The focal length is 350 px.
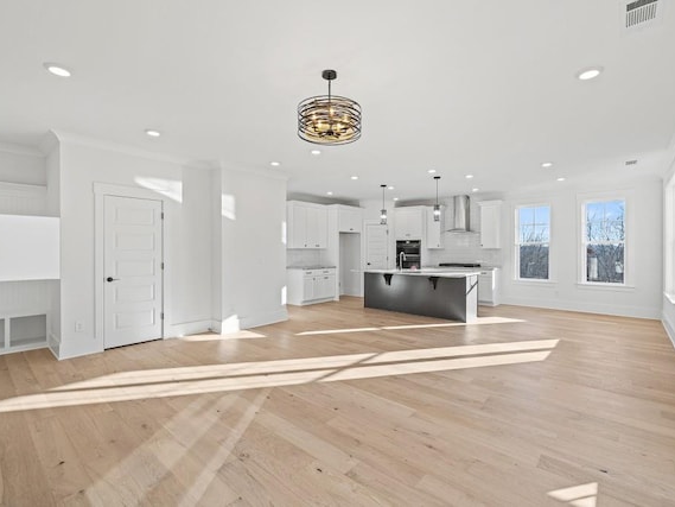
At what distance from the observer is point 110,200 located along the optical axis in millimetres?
4761

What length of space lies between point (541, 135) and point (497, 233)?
419cm

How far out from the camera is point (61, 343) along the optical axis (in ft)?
14.3

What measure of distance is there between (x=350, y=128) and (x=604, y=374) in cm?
360

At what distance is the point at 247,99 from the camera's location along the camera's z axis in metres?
3.26

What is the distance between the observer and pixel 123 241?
4.90 metres

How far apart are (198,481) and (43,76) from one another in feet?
10.7

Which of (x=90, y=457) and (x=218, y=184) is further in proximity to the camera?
(x=218, y=184)

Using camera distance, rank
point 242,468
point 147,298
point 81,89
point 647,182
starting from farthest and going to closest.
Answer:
point 647,182, point 147,298, point 81,89, point 242,468

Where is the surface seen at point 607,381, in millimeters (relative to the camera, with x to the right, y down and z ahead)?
(2683, 1268, 3398)

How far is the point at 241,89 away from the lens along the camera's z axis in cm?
308

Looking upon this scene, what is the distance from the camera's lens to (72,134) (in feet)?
14.1

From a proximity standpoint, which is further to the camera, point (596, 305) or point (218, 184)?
point (596, 305)

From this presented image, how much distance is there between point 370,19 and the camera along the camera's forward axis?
2111 mm

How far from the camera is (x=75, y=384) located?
3564mm

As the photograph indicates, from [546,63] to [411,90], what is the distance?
1027mm

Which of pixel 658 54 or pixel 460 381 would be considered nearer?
pixel 658 54

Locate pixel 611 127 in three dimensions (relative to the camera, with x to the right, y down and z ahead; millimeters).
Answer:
(3089, -1416, 3859)

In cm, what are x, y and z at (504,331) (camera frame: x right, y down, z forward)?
(264, 123, 546)

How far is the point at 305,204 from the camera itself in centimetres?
843

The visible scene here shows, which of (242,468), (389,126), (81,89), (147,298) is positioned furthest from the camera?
(147,298)

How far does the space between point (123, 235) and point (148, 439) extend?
3250mm

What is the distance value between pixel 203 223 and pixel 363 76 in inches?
152
